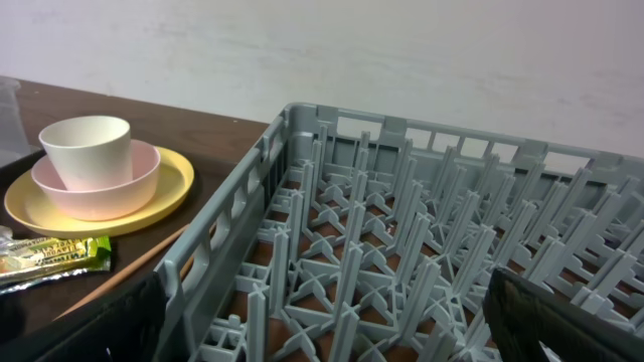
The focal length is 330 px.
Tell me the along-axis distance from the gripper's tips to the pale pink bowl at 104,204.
21.1 centimetres
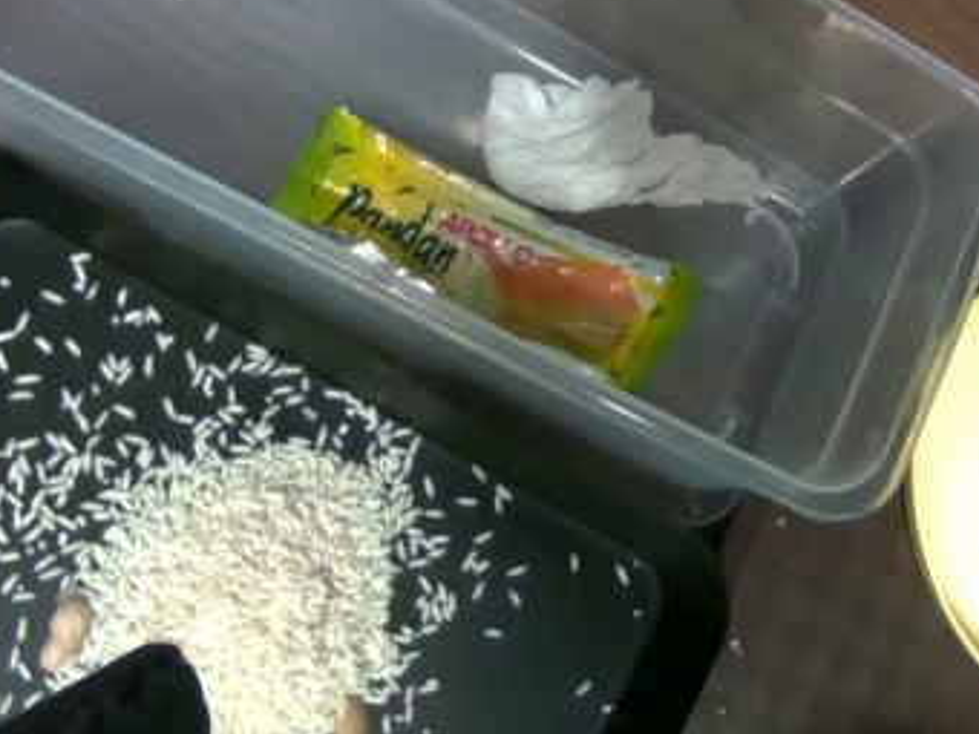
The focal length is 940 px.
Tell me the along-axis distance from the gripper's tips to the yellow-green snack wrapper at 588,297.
21.6 centimetres
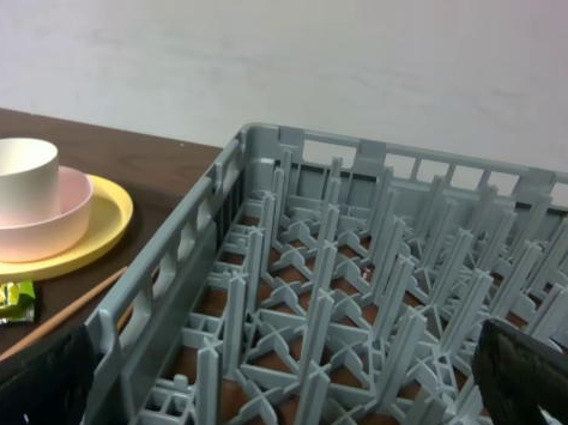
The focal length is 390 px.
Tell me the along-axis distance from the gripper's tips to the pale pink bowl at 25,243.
21.2 centimetres
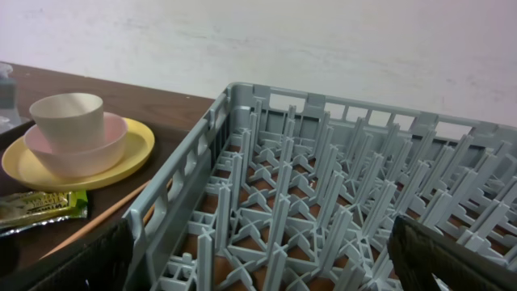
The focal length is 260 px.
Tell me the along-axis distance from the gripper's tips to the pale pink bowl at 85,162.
21.2 centimetres
